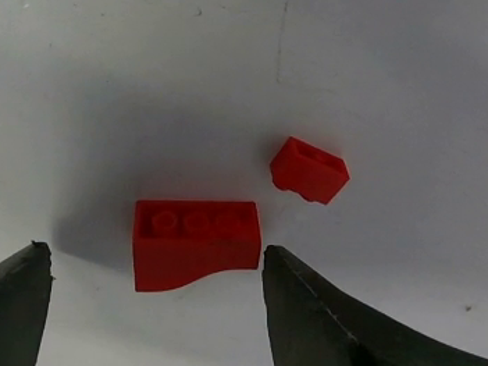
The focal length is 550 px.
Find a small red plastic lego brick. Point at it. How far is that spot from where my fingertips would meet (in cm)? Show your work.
Where the fingertips would meet: pixel (154, 257), depth ≈ 14.9 cm
Small red plastic lego brick: pixel (185, 241), depth ≈ 13.6 cm
Ahead = object depth − fingertip depth = 13.6 − 14.9 = -1.3 cm
Right of the fingertips ≈ 0.8 cm
Down from the fingertips ≈ -0.5 cm
Total distance = √(ahead² + right² + down²) = √((-1.3)² + 0.8² + (-0.5)²) = 1.6 cm
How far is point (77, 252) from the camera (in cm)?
15.8
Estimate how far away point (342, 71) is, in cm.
12.0
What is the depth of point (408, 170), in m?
0.14
